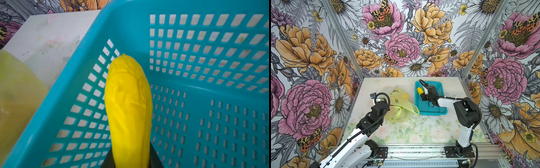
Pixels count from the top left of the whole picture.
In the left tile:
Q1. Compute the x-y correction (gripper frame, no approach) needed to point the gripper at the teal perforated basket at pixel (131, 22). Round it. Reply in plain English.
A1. To point right at the teal perforated basket at pixel (131, 22), I need to shift 0 cm to the right and 10 cm up.

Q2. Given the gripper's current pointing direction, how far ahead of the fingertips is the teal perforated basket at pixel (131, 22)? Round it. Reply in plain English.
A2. Projected onto the approach axis, the distance from the fingertips to the teal perforated basket at pixel (131, 22) comes to 7 cm.

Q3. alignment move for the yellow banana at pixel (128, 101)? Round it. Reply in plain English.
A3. In the plane normal to the approach direction, the tool must move to align with the yellow banana at pixel (128, 101) by 0 cm to the left and 5 cm up.

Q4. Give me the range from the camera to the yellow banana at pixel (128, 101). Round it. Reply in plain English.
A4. In this image, the depth of the yellow banana at pixel (128, 101) is roughly 7 cm.

